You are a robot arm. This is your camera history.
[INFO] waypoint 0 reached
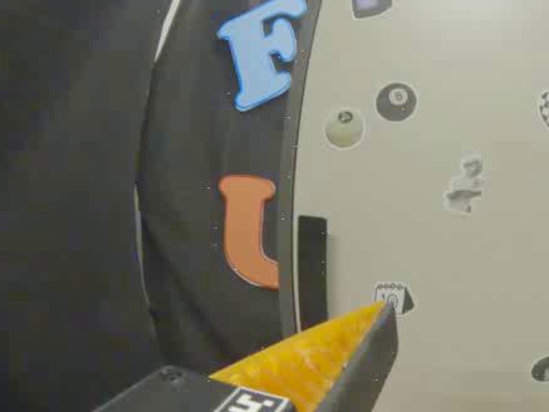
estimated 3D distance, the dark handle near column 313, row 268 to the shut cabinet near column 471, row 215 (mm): 161
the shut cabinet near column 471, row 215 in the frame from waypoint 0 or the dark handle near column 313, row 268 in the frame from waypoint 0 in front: shut cabinet
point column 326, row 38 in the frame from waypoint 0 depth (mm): 388
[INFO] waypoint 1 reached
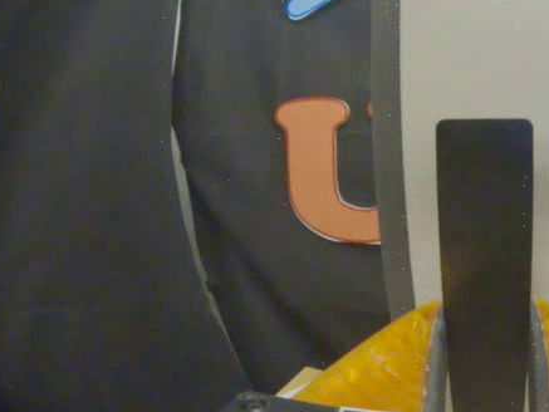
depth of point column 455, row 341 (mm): 127
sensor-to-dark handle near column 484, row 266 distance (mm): 116
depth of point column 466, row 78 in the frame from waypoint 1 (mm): 140
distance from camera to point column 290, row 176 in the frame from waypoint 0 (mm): 410
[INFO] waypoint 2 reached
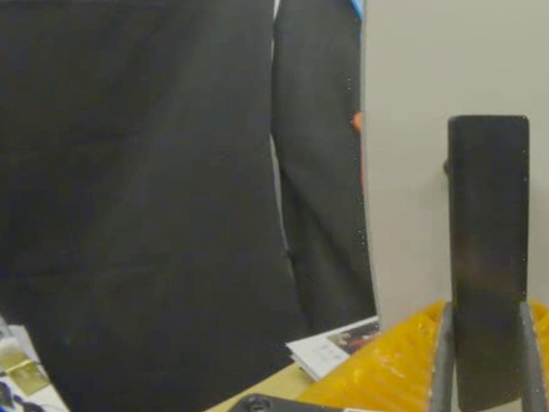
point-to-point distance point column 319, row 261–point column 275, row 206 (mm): 246
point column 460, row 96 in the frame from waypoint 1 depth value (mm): 143
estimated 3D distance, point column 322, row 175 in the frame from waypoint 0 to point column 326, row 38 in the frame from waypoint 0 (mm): 158
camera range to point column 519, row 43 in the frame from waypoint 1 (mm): 125
